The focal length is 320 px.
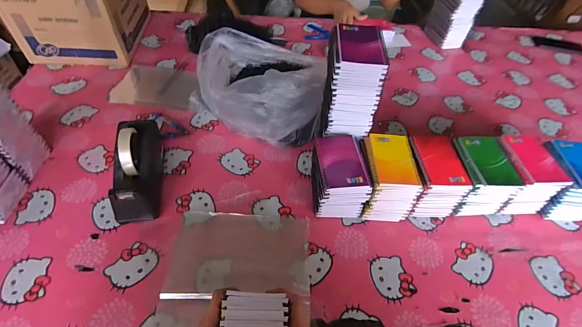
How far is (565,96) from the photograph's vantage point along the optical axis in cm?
103.2

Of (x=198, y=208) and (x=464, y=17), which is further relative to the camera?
(x=464, y=17)

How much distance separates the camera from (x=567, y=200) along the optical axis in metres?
0.658

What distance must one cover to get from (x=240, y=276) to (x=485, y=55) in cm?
115.6

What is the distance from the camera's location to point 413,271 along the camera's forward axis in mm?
609

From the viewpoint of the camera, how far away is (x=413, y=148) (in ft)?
2.185

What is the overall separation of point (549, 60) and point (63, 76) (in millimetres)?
1651

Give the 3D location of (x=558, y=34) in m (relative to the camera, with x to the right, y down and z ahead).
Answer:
(1.085, -0.524, 1.300)

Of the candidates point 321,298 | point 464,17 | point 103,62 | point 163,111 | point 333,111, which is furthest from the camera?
point 464,17

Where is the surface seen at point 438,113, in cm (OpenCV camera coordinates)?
(43.7, -14.8, 94.6)

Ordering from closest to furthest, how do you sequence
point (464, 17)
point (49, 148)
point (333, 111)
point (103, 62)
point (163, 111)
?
1. point (333, 111)
2. point (49, 148)
3. point (163, 111)
4. point (103, 62)
5. point (464, 17)

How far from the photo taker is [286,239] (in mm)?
633

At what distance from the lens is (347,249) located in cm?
62.9

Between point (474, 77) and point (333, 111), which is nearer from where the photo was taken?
point (333, 111)

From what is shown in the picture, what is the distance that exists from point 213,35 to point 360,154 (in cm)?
54.1

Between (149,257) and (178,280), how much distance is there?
75mm

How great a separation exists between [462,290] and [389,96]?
579 mm

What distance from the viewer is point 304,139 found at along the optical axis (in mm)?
793

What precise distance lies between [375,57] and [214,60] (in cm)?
47.0

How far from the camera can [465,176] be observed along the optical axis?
61.3 centimetres

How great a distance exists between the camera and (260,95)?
0.674 metres

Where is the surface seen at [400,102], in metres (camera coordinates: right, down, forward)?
(0.329, -0.184, 0.961)

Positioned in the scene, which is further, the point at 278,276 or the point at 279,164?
the point at 279,164
